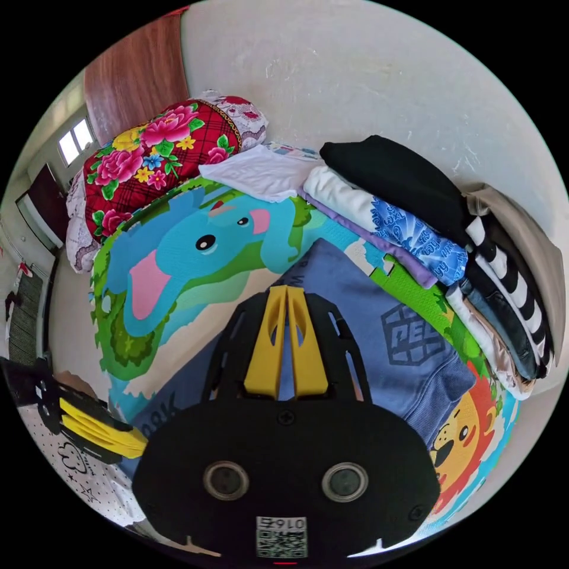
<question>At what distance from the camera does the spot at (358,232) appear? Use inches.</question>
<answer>13.9 in or so.</answer>
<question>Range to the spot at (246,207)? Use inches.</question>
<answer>Maybe 16.6 in.</answer>
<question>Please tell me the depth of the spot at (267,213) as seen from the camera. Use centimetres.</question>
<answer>40.5 cm.</answer>
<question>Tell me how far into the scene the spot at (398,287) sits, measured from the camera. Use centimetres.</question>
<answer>The depth is 30.3 cm.</answer>
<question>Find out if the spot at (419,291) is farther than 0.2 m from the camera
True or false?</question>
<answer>True.</answer>
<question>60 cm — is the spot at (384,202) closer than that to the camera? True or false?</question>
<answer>True.</answer>
